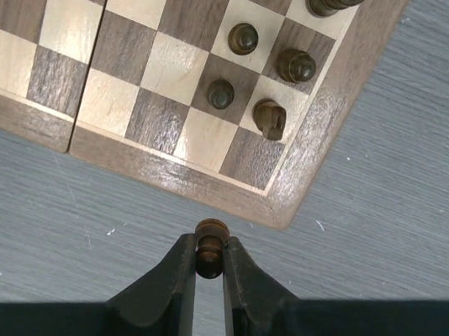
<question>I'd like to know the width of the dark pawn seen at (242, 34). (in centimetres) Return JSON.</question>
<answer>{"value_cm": 1.4}</answer>
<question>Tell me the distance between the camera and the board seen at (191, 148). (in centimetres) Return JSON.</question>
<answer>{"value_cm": 21.4}</answer>
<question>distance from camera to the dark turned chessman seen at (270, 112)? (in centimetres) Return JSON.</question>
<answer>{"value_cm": 17.3}</answer>
